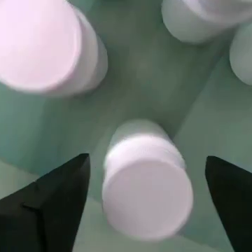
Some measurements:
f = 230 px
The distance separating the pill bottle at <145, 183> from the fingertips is 22 mm.
